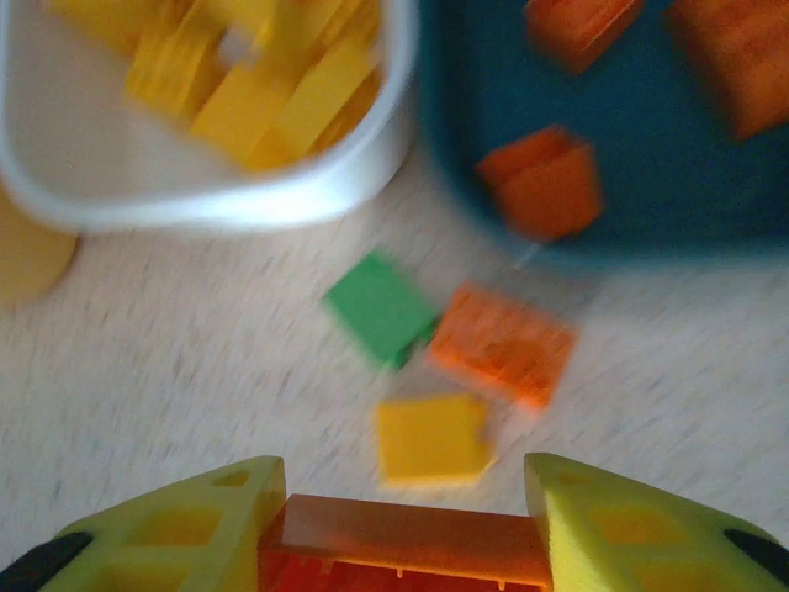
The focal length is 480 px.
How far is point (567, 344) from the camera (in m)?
0.171
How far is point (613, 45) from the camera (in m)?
0.200
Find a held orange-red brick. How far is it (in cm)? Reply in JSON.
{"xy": [407, 543], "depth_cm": 7.9}
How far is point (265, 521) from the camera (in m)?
0.080
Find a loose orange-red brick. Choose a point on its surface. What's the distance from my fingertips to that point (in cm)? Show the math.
Where the fingertips would meet: pixel (403, 480), depth ≈ 9.3 cm
Loose orange-red brick: pixel (503, 345), depth ≈ 17.6 cm
Ahead = object depth - fingertip depth = 17.6 - 9.3 = 8.3 cm
Right of the fingertips ≈ 3.8 cm
Down from the fingertips ≈ -1.8 cm
Total distance = √(ahead² + right² + down²) = √(8.3² + 3.8² + (-1.8)²) = 9.3 cm
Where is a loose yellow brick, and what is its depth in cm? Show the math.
Location: (433, 438)
Opposite edges: (376, 445), (489, 436)
Apparent span = √((489 - 376)² + (445 - 436)²) = 113 px
Physical span ≈ 4.4 cm
Distance from the camera = focal length × physical span / apparent span = 480 × 4.4 / 113 = 18.7 cm
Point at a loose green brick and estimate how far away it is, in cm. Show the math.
Location: (380, 308)
Opposite edges: (346, 272), (413, 345)
Apparent span = √((413 - 346)² + (345 - 272)²) = 99 px
Physical span ≈ 4.0 cm
Distance from the camera = focal length × physical span / apparent span = 480 × 4.0 / 99 = 19.4 cm
